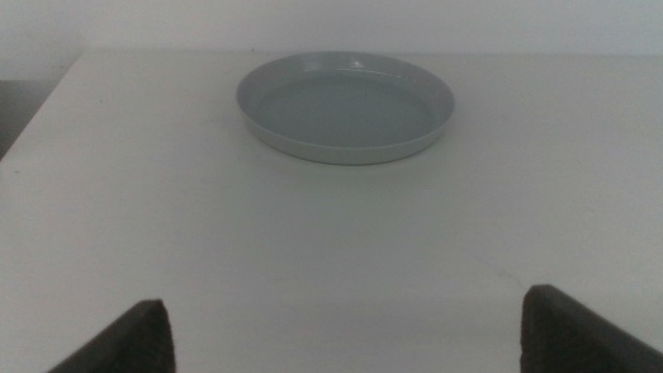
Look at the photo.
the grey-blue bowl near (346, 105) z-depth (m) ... 0.526
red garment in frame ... Nope
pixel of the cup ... Cup not found
